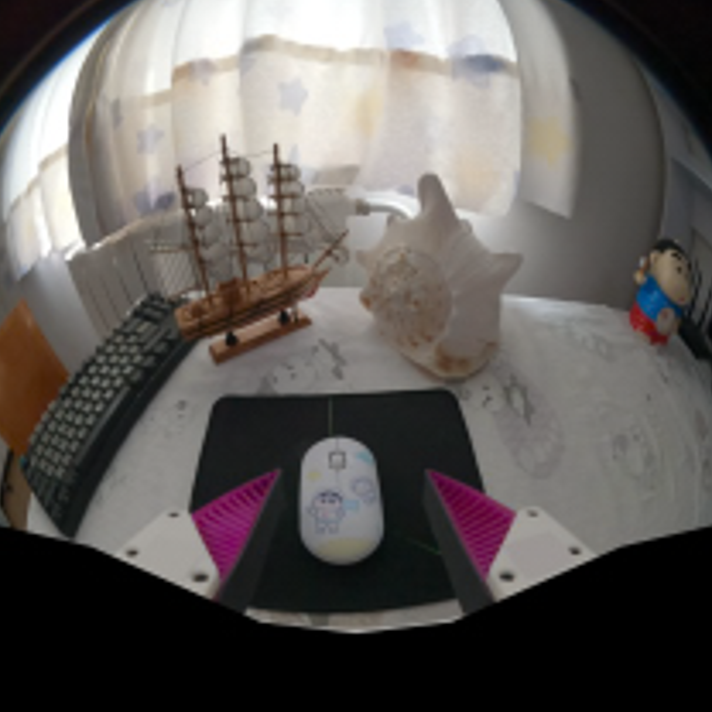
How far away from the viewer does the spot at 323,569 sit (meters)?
Looks like 0.173 meters.
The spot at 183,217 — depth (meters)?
About 0.497 meters.
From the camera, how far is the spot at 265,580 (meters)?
That's 0.162 meters.
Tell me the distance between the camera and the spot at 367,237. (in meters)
It's roughly 0.612 meters from the lens.
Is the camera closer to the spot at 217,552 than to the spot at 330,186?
Yes.
